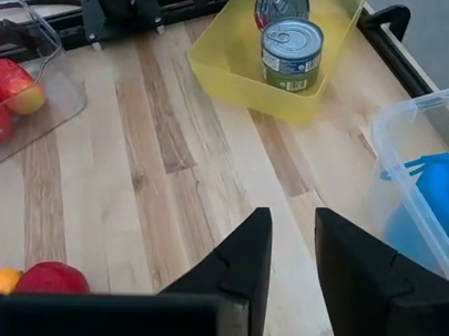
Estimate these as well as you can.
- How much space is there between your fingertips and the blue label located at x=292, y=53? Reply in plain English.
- Distance from the fingertips to the blue label located at x=292, y=53: 40.7 centimeters.
